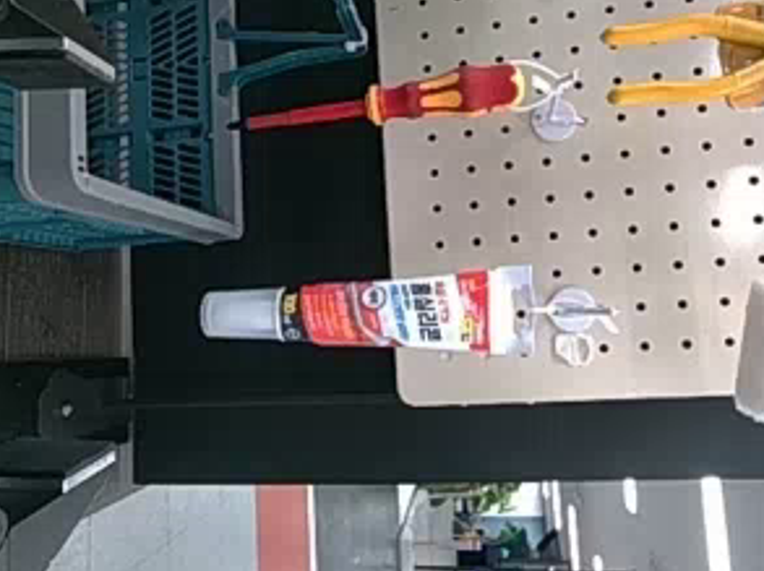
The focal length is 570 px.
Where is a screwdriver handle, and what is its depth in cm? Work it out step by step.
Location: (478, 89)
Edges: (365, 99), (524, 86)
Apparent span = sqrt((524 - 365)^2 + (99 - 86)^2) = 160 px
Physical span ≈ 10.0 cm
Depth = focal length * physical span / apparent span = 570 * 10.0 / 160 = 35.6 cm
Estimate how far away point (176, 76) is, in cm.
47.1
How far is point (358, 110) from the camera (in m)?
0.377
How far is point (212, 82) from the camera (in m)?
0.462
